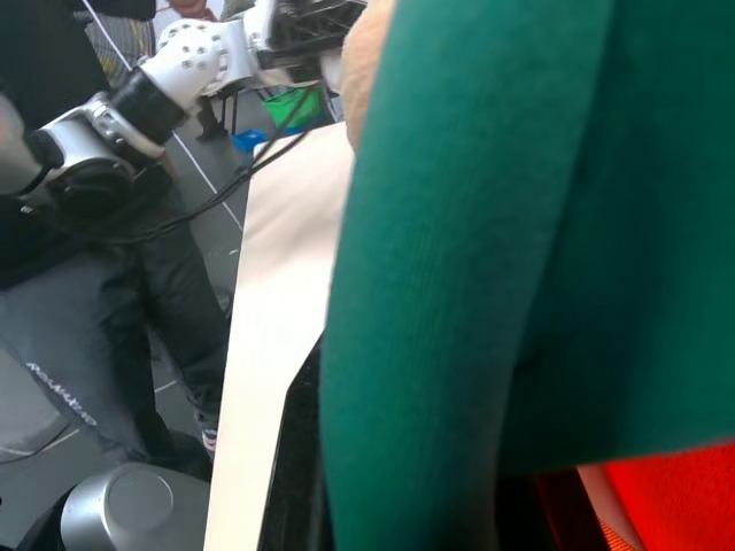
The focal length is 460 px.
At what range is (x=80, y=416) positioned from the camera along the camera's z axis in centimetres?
70.2

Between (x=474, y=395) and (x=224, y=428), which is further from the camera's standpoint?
(x=224, y=428)

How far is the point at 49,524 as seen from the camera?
0.350 meters

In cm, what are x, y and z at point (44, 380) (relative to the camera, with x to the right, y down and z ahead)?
(-45.9, 15.3, 64.8)

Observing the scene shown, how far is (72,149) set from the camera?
33.2 cm

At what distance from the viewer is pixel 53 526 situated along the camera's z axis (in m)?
0.347

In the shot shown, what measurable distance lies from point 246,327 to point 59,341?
1.443 feet

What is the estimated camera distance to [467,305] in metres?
0.049

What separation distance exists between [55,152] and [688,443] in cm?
39.6

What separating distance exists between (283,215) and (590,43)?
0.448 meters

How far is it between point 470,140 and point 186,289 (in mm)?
785

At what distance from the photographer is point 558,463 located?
61 mm

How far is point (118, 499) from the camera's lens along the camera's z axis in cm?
34.8

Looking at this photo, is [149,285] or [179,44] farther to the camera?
[149,285]

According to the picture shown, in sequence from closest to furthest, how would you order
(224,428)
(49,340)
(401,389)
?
1. (401,389)
2. (224,428)
3. (49,340)

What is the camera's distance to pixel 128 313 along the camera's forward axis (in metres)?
0.675

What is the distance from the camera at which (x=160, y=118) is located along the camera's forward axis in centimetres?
35.7

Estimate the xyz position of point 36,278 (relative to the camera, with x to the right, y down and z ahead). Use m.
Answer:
(-0.411, 0.004, 0.566)

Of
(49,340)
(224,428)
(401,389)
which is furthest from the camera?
(49,340)

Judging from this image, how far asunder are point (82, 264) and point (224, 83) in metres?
0.378

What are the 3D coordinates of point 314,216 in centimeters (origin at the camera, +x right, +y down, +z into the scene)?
(-4.8, -5.9, 45.4)

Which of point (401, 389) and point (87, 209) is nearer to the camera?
point (401, 389)

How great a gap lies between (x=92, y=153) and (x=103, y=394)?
0.491 m
